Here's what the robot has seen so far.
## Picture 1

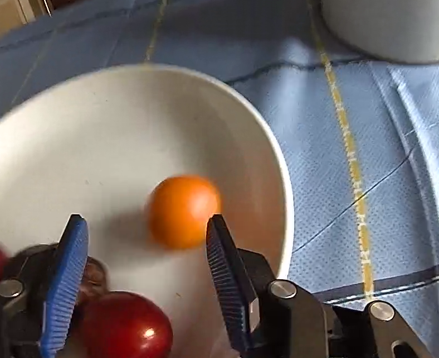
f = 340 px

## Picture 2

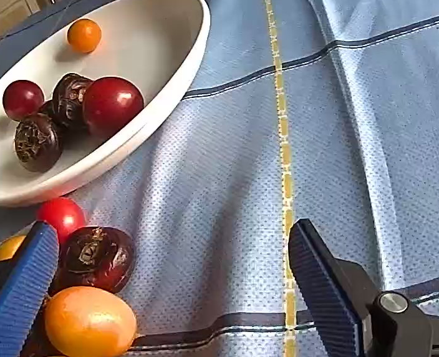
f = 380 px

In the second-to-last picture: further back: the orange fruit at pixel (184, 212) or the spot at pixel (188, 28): The spot at pixel (188, 28)
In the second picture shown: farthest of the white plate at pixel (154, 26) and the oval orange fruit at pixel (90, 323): The white plate
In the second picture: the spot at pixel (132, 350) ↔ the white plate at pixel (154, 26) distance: 0.28 m
